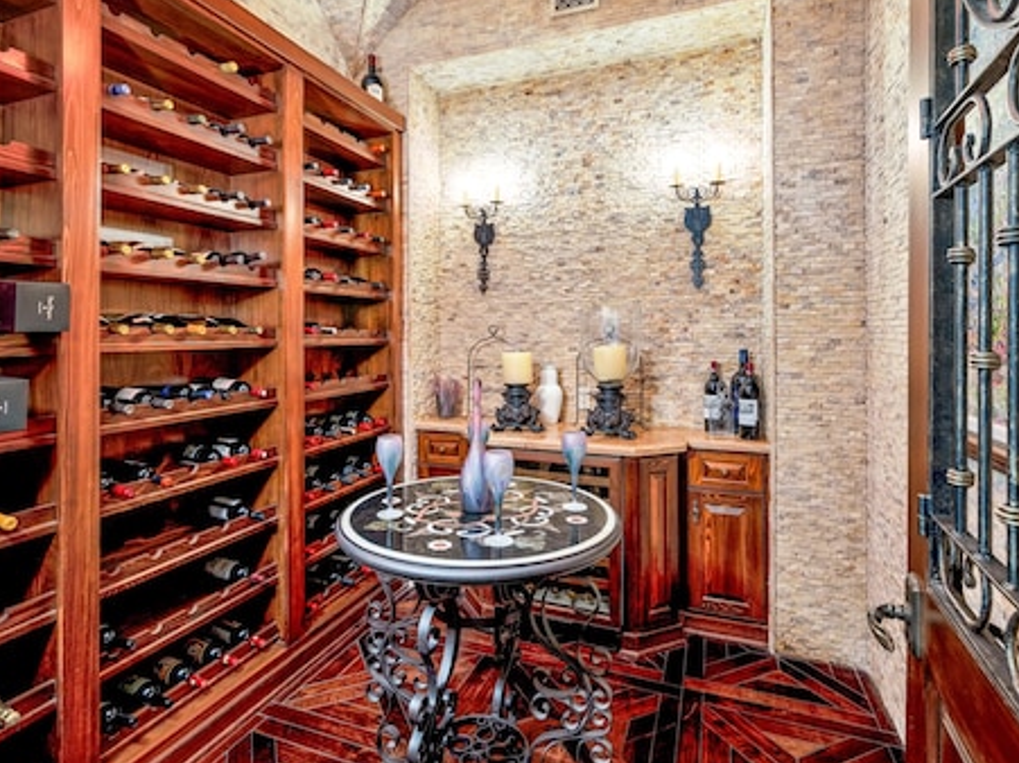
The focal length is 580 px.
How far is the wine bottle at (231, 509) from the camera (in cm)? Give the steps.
Opposite edges: (206, 513), (263, 513)
True size ≈ 25.6 cm
Apparent size = 263 - 206 = 57 px
Distance from the camera = focal length * true size / apparent size = 580 * 25.6 / 57 = 260.5 cm
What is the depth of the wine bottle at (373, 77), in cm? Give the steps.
Opposite edges: (368, 54), (381, 102)
True size ≈ 32.8 cm
Apparent size = sqrt((381 - 368)^2 + (102 - 54)^2) = 50 px
Distance from the camera = focal length * true size / apparent size = 580 * 32.8 / 50 = 380.5 cm
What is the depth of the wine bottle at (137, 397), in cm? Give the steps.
Opposite edges: (101, 400), (173, 397)
True size ≈ 28.1 cm
Apparent size = sqrt((173 - 101)^2 + (400 - 397)^2) = 72 px
Distance from the camera = focal length * true size / apparent size = 580 * 28.1 / 72 = 226.4 cm
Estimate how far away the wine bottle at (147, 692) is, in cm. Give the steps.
Opposite edges: (116, 688), (166, 692)
True size ≈ 18.9 cm
Apparent size = sqrt((166 - 116)^2 + (692 - 688)^2) = 50 px
Distance from the camera = focal length * true size / apparent size = 580 * 18.9 / 50 = 219.2 cm
